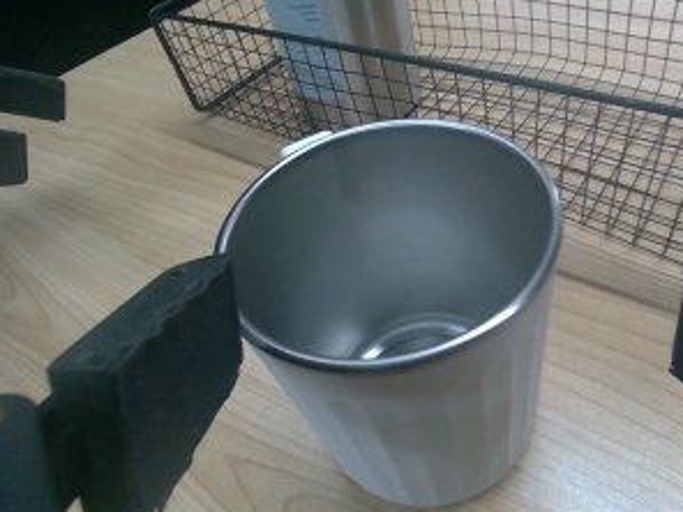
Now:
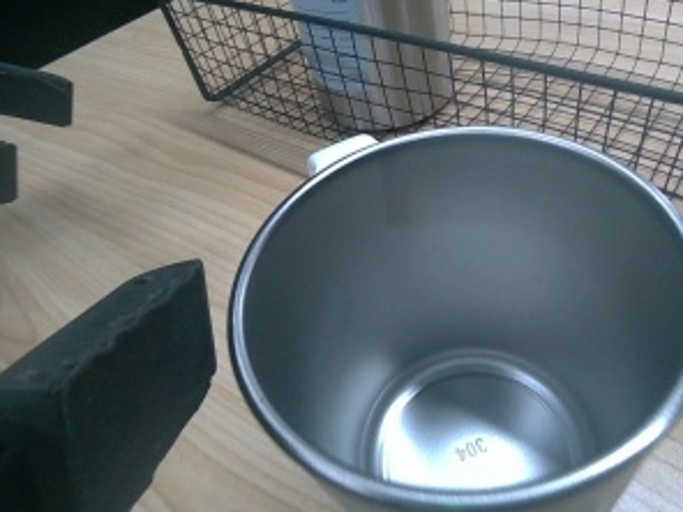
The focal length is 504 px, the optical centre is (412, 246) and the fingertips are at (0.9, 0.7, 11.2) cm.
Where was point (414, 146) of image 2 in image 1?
[360, 136]
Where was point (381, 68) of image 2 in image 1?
[349, 77]
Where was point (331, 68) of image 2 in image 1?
[306, 78]
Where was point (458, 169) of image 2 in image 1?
[395, 154]
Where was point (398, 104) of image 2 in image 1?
[366, 109]
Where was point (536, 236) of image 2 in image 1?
[462, 207]
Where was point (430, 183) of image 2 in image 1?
[374, 166]
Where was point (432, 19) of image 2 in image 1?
[397, 33]
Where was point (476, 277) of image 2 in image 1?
[418, 245]
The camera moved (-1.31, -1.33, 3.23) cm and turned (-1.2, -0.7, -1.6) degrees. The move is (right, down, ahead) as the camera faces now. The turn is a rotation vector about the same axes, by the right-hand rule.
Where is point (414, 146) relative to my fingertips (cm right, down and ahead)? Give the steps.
In image 1: (360, 136)
Lens distortion: small
Without the rotation = (360, 136) rotated by (1.2, 0.7, 1.6) degrees = (369, 124)
Shift in x = 369 − 414 = -45 px
Pixels from centre = 369 − 412 = -43 px
Depth = (focal length × move right − pixels from centre × move ahead) ÷ shift = (504 × (-1.31) − (-43) × 3.23) ÷ (-45) = (-660.24 − (-138.89)) ÷ (-45) = -521.35 ÷ (-45) = 11.6 cm
Right of the camera = (x − centre x) × depth ÷ focal length = (414 − 412) × 11.6 ÷ 504 = 0.0 cm
Down from the camera = (y − centre y) × depth ÷ focal length = (146 − 246) × 11.6 ÷ 504 = -2.3 cm
Offset = (right, down, depth) − fingertips = (0.0, -2.3, 11.6) − (0.9, 0.7, 11.2) = (-0.9, -3.0, 0.4) cm
Between the fingers? no
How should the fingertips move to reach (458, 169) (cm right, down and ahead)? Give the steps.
In image 1: (395, 154)
Lens distortion: small
Without the rotation = (395, 154) rotated by (1.2, 0.7, 1.6) degrees = (404, 143)
Shift in x = 404 − 458 = -54 px
Pixels from centre = 404 − 412 = -8 px
Depth = (focal length × move right − pixels from centre × move ahead) ÷ shift = (504 × (-1.31) − (-8) × 3.23) ÷ (-54) = (-660.24 − (-25.84)) ÷ (-54) = -634.4 ÷ (-54) = 11.7 cm
Right of the camera = (x − centre x) × depth ÷ focal length = (458 − 412) × 11.7 ÷ 504 = 1.1 cm
Down from the camera = (y − centre y) × depth ÷ focal length = (169 − 246) × 11.7 ÷ 504 = -1.8 cm
Offset = (right, down, depth) − fingertips = (1.1, -1.8, 11.7) − (0.9, 0.7, 11.2) = (0.2, -2.5, 0.5) cm
Between the fingers? no
